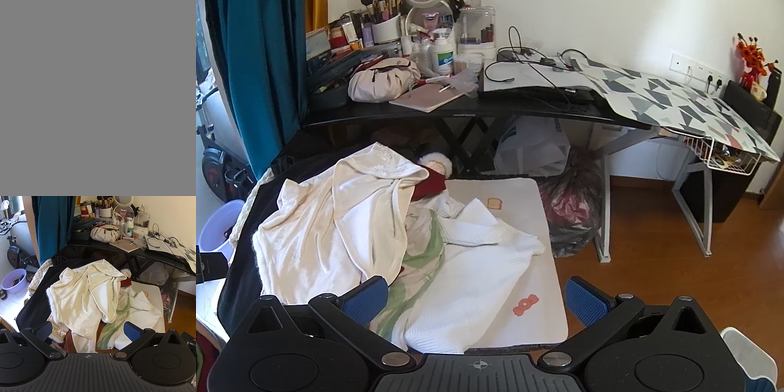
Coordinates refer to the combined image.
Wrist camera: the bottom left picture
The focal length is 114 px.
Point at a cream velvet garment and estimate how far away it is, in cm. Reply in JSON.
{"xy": [81, 295], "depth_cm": 56.5}
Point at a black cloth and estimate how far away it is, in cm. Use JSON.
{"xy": [34, 307], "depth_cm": 57.5}
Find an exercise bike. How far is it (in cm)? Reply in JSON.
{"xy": [15, 253], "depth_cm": 135.4}
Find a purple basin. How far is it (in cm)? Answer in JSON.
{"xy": [14, 280], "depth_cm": 155.4}
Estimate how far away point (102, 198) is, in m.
0.73
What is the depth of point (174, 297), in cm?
105.7
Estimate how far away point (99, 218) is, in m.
0.87
